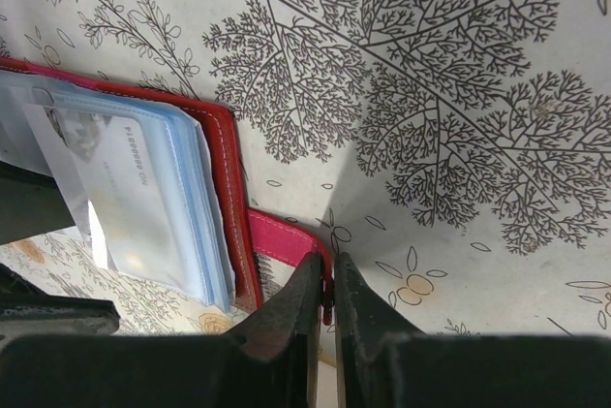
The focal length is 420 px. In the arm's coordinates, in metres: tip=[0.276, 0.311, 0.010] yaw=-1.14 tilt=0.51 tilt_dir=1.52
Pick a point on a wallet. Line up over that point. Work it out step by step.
Wallet: at (259, 233)
Spot straight below the gripper: (334, 251)
Error right in the image ≈ -0.031 m
Error up in the image ≈ 0.000 m
Image right, in the arm's axes = (cos(yaw), sin(yaw)) = (cos(-1.14), sin(-1.14)) = (0.418, -0.909)
Image up, in the arm's axes = (-sin(yaw), cos(yaw)) = (0.909, 0.418)
Move = error right × image right + error up × image up = -0.031 × (0.418, -0.909) + 0.000 × (0.909, 0.418) = (-0.013, 0.028) m
Target = tip + move = (0.276, 0.311) + (-0.013, 0.028) = (0.263, 0.339) m
Length of the move = √((-0.013)² + 0.028²) = 0.031 m
Lined up before moving (within 0.02 m)? 0.031 ≥ 0.02, so no
